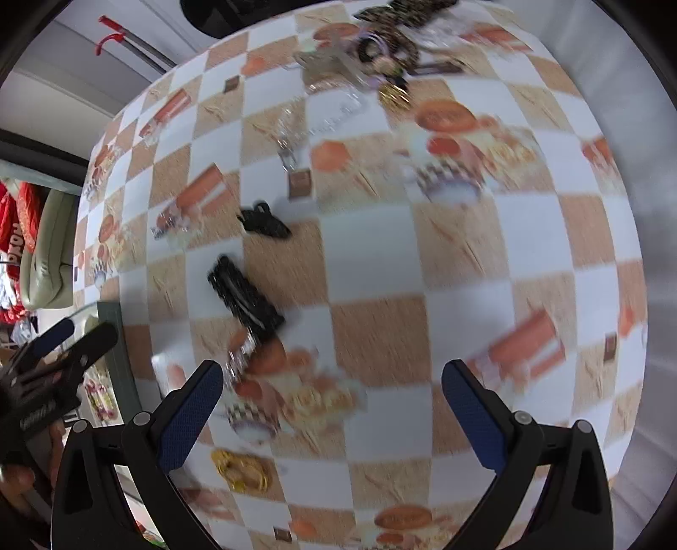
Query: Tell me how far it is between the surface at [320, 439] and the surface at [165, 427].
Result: 5.9 in
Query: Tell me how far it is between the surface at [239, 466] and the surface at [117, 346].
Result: 7.7 in
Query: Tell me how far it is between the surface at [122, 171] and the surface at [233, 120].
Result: 8.2 in
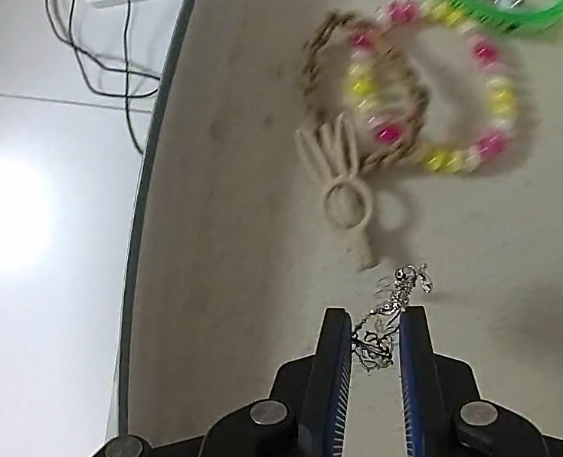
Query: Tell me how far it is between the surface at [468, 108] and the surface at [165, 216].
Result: 4.8 in
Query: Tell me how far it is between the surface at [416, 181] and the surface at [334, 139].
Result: 1.4 in
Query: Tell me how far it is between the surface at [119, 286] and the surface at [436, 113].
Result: 28.1 in
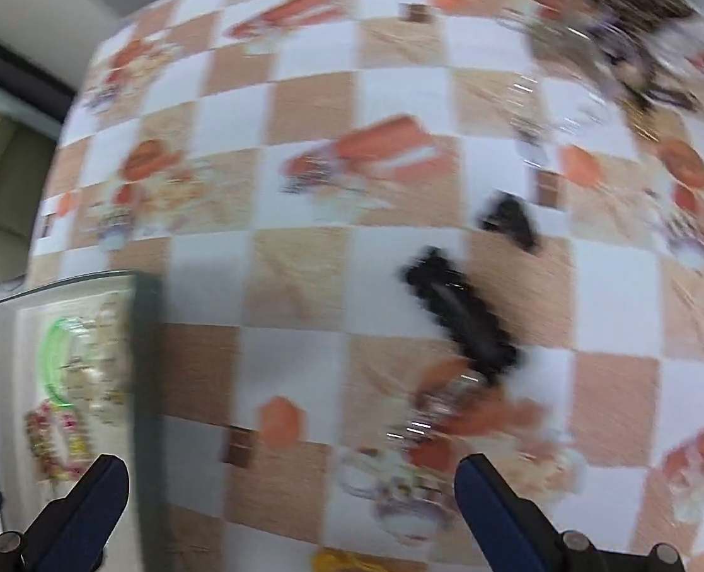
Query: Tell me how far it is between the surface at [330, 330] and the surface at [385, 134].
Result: 5.2 in
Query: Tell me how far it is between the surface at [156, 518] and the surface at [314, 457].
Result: 4.9 in
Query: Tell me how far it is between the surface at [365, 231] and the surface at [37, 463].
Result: 13.5 in
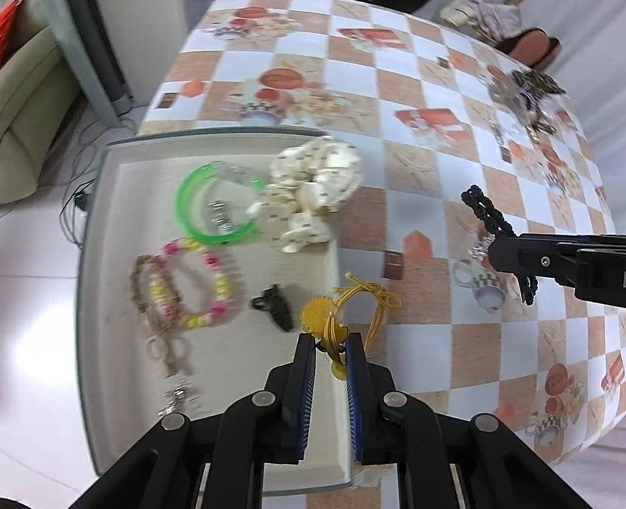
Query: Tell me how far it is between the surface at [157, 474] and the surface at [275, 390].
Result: 1.8 in
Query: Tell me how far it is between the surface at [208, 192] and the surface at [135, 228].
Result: 2.9 in
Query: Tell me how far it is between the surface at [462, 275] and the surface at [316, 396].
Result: 7.0 in
